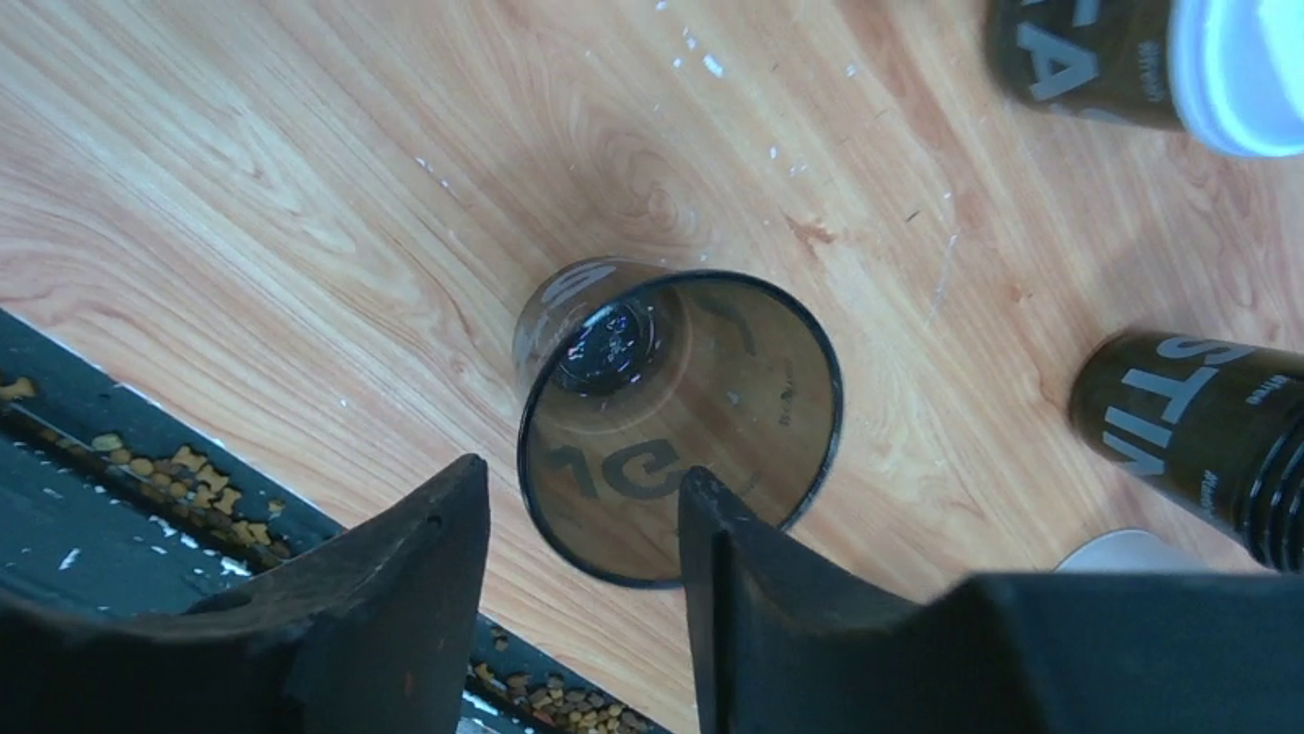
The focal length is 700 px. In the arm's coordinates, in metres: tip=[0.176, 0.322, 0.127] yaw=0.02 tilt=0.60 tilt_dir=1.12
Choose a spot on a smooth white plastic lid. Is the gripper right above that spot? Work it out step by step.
Smooth white plastic lid: pixel (1237, 39)
Where the gripper would land: (510, 348)
Error right in the image ≈ 0.178 m
Error up in the image ≈ 0.087 m
Image right, in the arm's axes = (cos(yaw), sin(yaw)) = (cos(0.02), sin(0.02)) = (1.000, 0.020)
Image up, in the arm's axes = (-sin(yaw), cos(yaw)) = (-0.020, 1.000)
Move = error right * image right + error up * image up = 0.178 * (1.000, 0.020) + 0.087 * (-0.020, 1.000) = (0.176, 0.091) m
Goal = tip + move = (0.176, 0.322) + (0.176, 0.091) = (0.352, 0.413) m
Length of the move = sqrt(0.176^2 + 0.091^2) = 0.198 m
Lined up (within 0.02 m)? 0.198 >= 0.02, so no
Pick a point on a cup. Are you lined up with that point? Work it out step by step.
Cup: pixel (675, 362)
Where the gripper would land: (510, 348)
Error right in the image ≈ 0.060 m
Error up in the image ≈ -0.011 m
Image right, in the arm's axes = (cos(yaw), sin(yaw)) = (cos(0.02), sin(0.02)) = (1.000, 0.020)
Image up, in the arm's axes = (-sin(yaw), cos(yaw)) = (-0.020, 1.000)
Move = error right * image right + error up * image up = 0.060 * (1.000, 0.020) + (-0.011) * (-0.020, 1.000) = (0.060, -0.010) m
Goal = tip + move = (0.176, 0.322) + (0.060, -0.010) = (0.236, 0.312) m
Length of the move = sqrt(0.060^2 + (-0.010)^2) = 0.061 m
Lined up (within 0.02 m)? 0.061 >= 0.02, so no
